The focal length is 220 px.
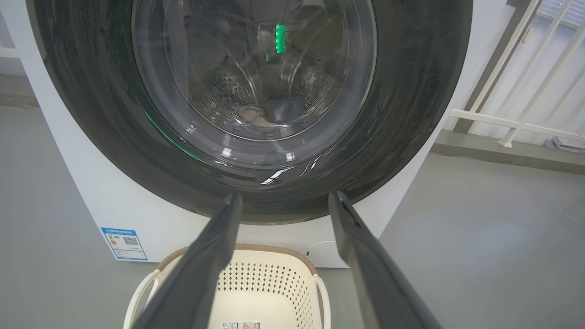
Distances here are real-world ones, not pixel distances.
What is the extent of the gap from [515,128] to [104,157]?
5.115 ft

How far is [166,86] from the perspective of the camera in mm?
286

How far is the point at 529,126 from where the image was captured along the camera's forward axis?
1.03 meters

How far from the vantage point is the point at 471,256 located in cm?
61.6

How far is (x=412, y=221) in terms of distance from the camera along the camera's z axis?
27.84 inches

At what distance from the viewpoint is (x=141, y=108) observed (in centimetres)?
26.7

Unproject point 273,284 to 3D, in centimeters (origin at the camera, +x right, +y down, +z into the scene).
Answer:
(-3.6, 25.6, 45.0)

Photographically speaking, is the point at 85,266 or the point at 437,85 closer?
the point at 437,85

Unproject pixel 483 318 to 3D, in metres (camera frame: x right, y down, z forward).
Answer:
(0.426, 0.354, 0.467)

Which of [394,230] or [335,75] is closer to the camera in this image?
[335,75]

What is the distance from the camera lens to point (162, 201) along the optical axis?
360 millimetres

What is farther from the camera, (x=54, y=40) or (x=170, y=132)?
(x=170, y=132)

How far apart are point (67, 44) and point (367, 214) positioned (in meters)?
0.49

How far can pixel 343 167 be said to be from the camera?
1.043ft

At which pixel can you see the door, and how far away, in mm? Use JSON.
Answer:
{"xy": [411, 114], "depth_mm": 272}

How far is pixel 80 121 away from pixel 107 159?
77 millimetres

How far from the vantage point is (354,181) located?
0.33m

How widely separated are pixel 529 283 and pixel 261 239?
73.2 centimetres
